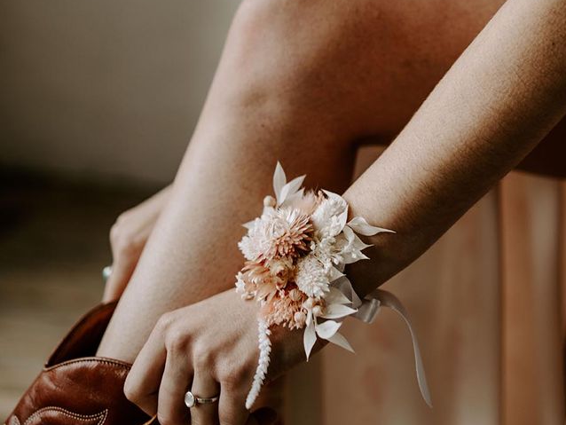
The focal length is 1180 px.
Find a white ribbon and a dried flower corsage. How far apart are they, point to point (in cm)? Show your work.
White ribbon: pixel (397, 307), depth ≈ 71.4 cm
Dried flower corsage: pixel (300, 265), depth ≈ 68.3 cm
Difference in the image plane ≈ 6.4 cm
Depth difference = 71.4 − 68.3 = 3.1 cm
Straight-line distance = √(difference in the image plane² + depth difference²) = √(6.4² + 3.1²) = 7.1 cm
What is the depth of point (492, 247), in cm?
95.8
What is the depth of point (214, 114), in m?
0.740
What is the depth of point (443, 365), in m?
0.950
